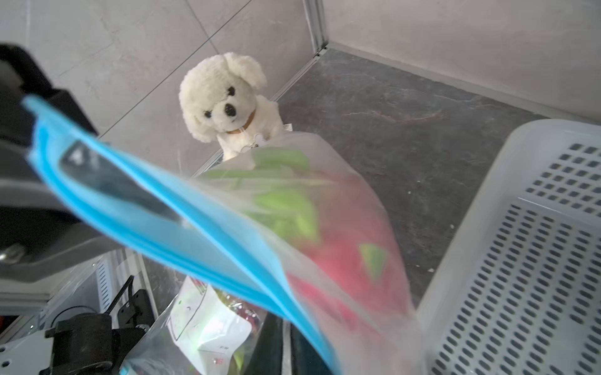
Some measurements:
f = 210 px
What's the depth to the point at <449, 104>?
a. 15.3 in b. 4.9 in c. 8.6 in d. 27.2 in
a.
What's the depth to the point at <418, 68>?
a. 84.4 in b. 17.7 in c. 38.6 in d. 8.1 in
b.
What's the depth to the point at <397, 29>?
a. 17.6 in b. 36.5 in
a.
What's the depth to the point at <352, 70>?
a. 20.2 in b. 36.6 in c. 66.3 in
a.
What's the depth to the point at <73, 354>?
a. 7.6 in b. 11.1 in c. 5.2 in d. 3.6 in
b.
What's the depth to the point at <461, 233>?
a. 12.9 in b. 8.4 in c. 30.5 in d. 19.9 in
b.
